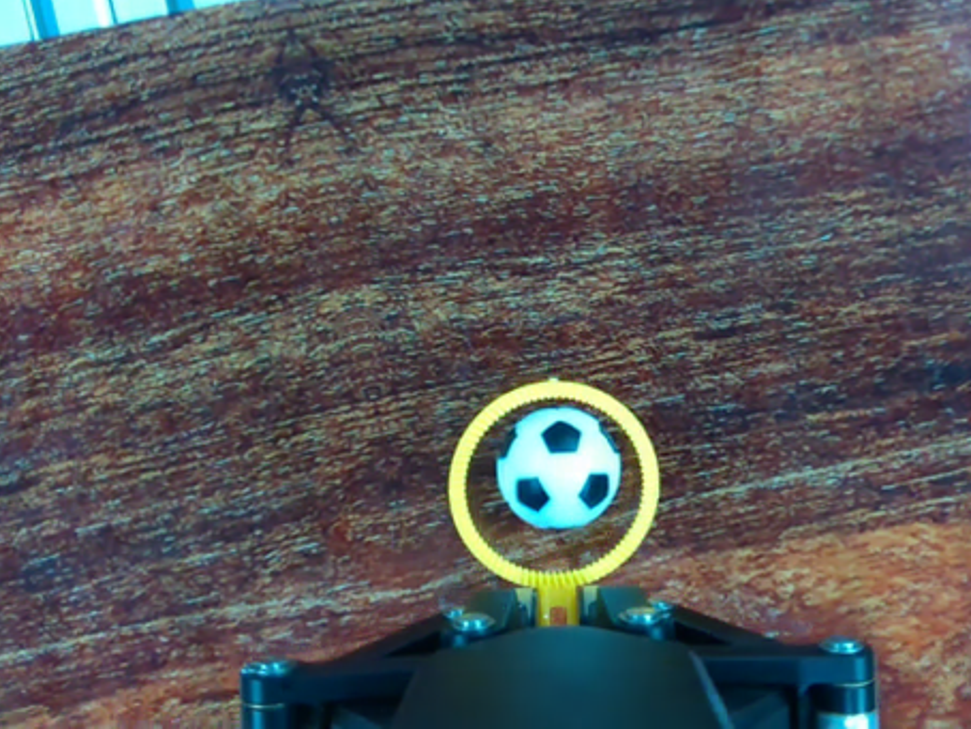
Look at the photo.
A grasp on the ball at (559, 464) requires a jaw opening of about 3.4 cm.
Seen from the camera, the ball at (559, 464) lies at a depth of 25.7 cm.
